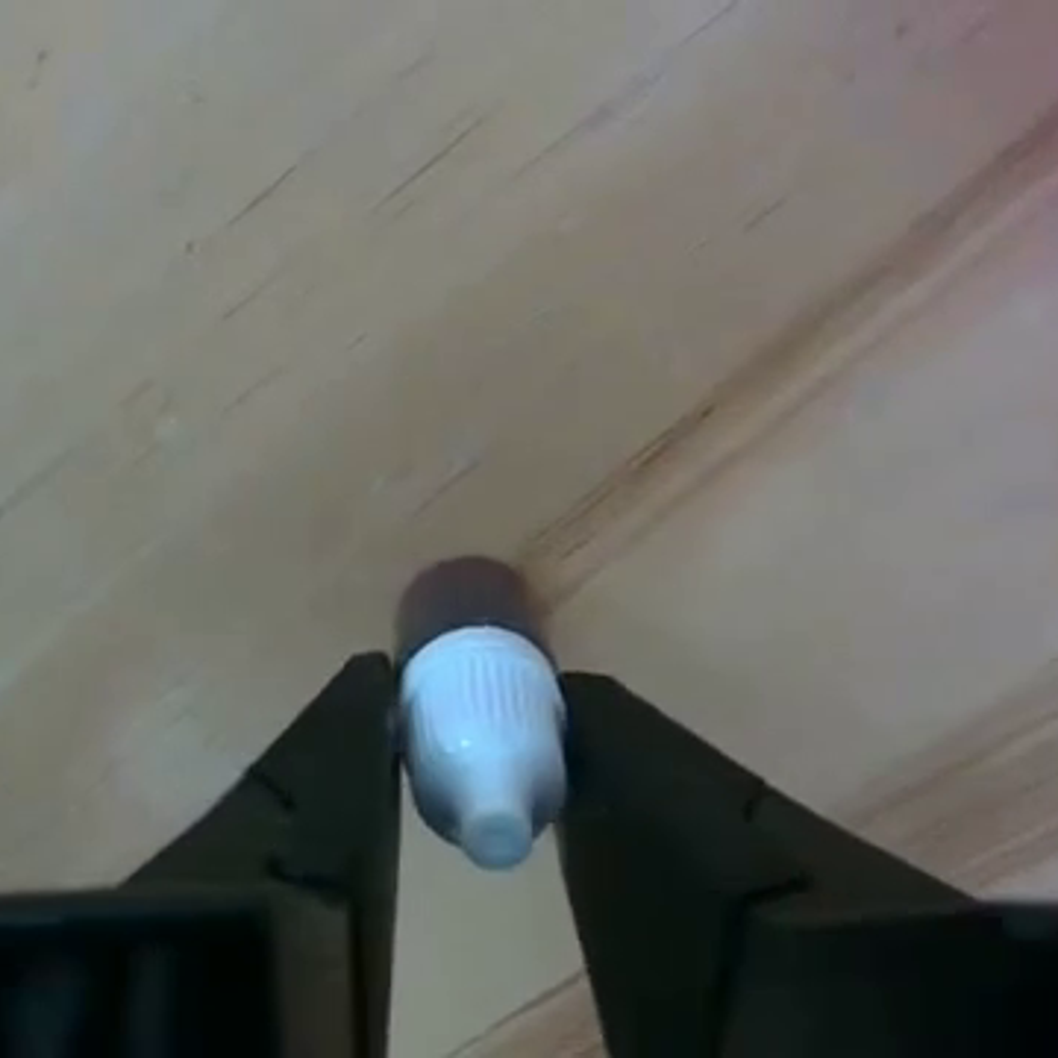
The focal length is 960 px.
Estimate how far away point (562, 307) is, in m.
0.109
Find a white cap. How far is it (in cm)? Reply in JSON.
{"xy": [486, 709], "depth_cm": 9.1}
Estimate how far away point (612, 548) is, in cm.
11.7
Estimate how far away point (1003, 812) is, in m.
0.127
